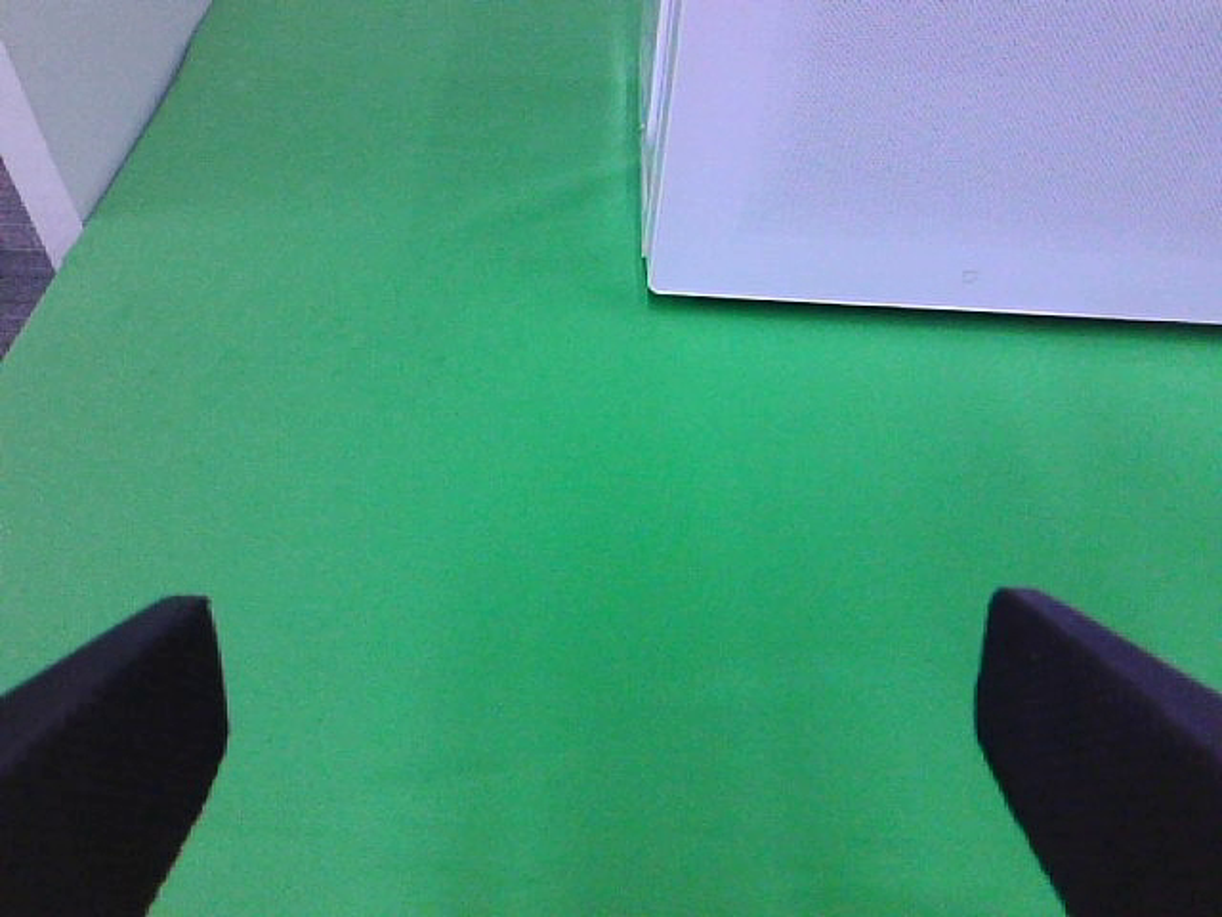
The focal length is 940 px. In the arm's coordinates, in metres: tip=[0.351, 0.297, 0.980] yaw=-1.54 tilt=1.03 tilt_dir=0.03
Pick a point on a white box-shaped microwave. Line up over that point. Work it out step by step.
White box-shaped microwave: at (936, 153)
Where the gripper would land: below the image
Error right in the image ≈ 0.164 m
Error up in the image ≈ 0.338 m
Image right, in the arm's axes = (cos(yaw), sin(yaw)) = (cos(-1.54), sin(-1.54)) = (0.031, -1.000)
Image up, in the arm's axes = (-sin(yaw), cos(yaw)) = (1.000, 0.031)
Move = error right · image right + error up · image up = 0.164 · (0.031, -1.000) + 0.338 · (1.000, 0.031) = (0.343, -0.154) m
Goal = tip + move = (0.351, 0.297) + (0.343, -0.154) = (0.694, 0.143) m
Distance to move = √(0.343² + (-0.154)²) = 0.376 m
Lined up before the move (within 0.02 m)? 0.376 ≥ 0.02, so no
